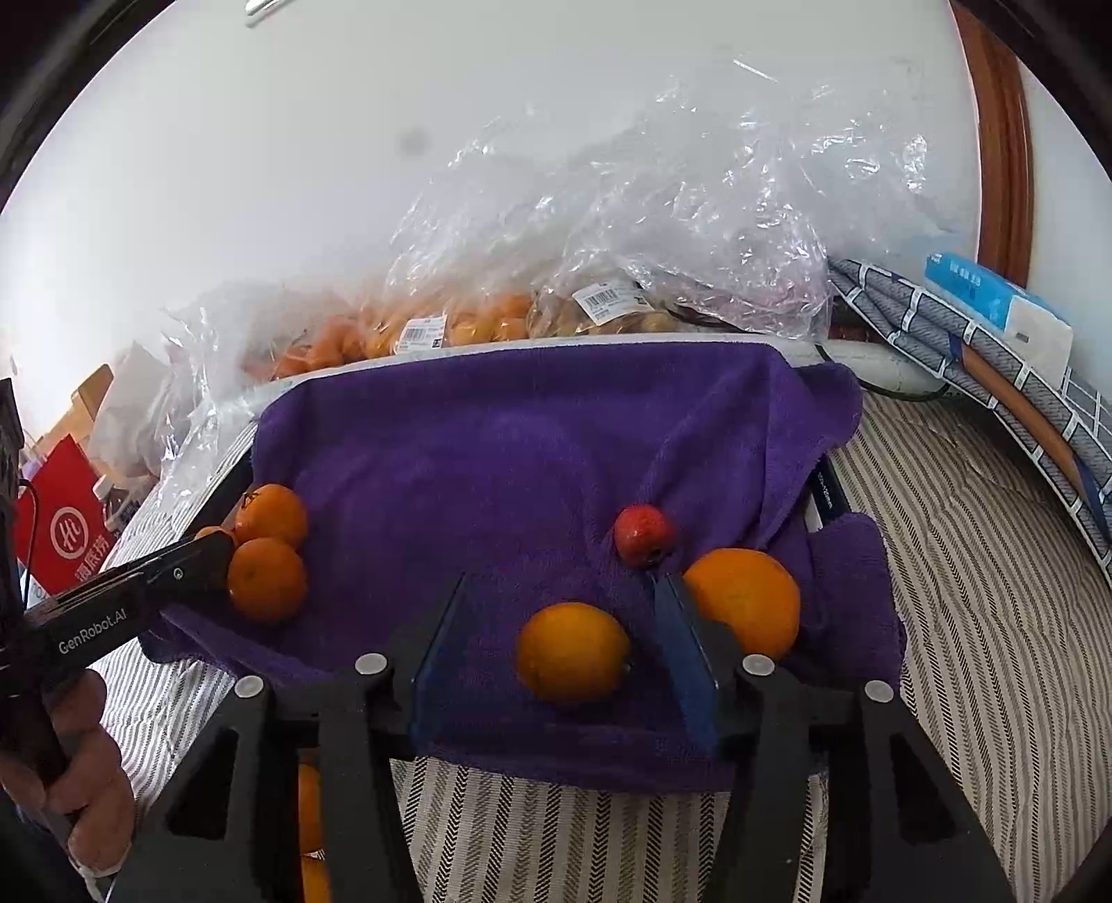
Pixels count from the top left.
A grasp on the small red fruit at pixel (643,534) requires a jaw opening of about 2.3 cm.
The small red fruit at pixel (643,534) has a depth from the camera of 15.2 cm.
